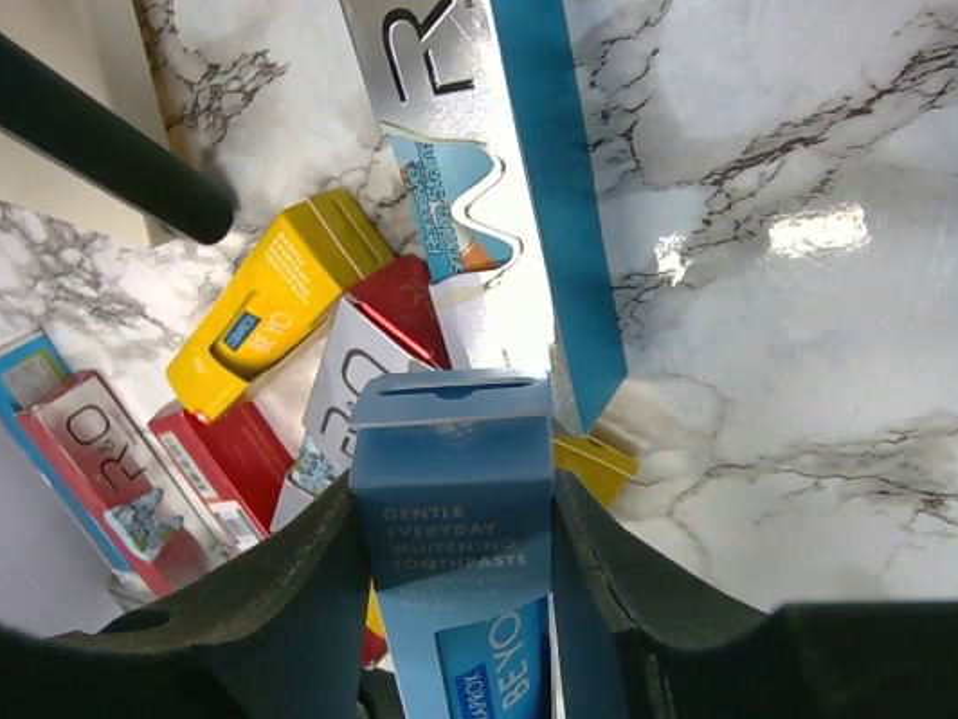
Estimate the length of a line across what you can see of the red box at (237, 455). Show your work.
Physical size: about 5.5 cm
Endpoints: (195, 487), (273, 429)
Apparent size = sqrt((273 - 195)^2 + (487 - 429)^2) = 97 px
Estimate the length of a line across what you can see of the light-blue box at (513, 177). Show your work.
Physical size: about 5.5 cm
Endpoints: (414, 206), (589, 156)
Apparent size = sqrt((589 - 414)^2 + (206 - 156)^2) = 182 px
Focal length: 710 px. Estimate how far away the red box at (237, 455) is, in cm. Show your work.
Distance = focal length * physical size / apparent size = 710 * 5.5 / 97 = 40.3 cm
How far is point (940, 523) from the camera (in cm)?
22.5
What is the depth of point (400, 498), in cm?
12.3
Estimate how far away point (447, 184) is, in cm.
20.4
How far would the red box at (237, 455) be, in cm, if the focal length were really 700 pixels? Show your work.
Distance = focal length * physical size / apparent size = 700 * 5.5 / 97 = 39.7 cm
